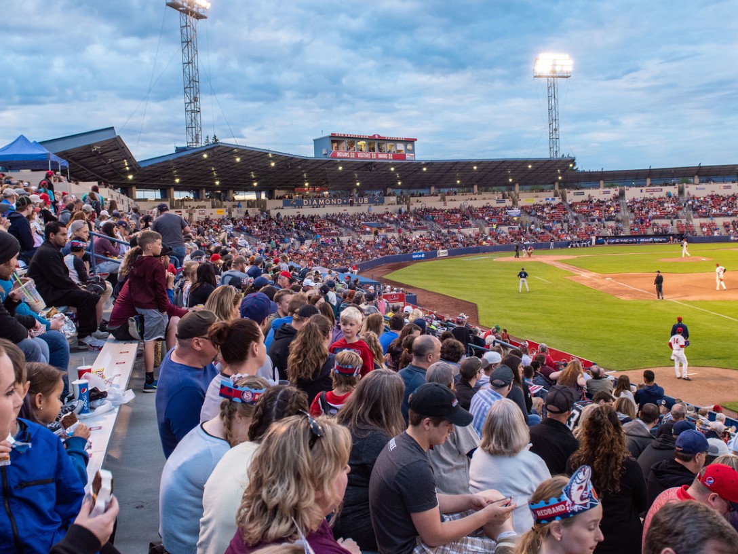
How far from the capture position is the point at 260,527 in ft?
8.50

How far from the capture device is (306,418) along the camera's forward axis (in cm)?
289

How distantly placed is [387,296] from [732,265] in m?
28.9

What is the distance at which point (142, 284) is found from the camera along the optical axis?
7.85 metres

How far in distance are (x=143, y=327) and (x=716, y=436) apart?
8.62 meters

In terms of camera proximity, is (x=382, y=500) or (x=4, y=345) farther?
(x=382, y=500)

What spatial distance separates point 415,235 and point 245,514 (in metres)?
66.0

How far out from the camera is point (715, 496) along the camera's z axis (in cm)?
434

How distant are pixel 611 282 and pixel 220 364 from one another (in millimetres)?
34804

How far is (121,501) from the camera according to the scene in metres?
5.28

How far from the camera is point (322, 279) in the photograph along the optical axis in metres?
19.5

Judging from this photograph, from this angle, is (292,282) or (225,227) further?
(225,227)

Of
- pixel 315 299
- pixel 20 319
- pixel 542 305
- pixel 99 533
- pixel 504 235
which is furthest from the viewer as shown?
pixel 504 235

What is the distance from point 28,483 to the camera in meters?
3.11

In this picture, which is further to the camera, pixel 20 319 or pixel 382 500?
pixel 20 319

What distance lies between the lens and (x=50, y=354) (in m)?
6.02

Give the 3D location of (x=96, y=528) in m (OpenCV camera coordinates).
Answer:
(-1.03, 0.95, 2.36)

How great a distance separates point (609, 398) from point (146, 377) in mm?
6633

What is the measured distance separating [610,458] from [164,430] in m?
3.52

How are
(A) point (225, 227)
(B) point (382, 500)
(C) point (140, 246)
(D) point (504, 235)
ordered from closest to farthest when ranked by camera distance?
(B) point (382, 500), (C) point (140, 246), (A) point (225, 227), (D) point (504, 235)

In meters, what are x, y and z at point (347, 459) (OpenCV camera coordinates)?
(-0.10, 0.86, 2.90)

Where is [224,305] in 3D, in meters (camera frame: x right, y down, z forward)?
(-1.53, 0.30, 6.49)

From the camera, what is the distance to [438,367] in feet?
20.4
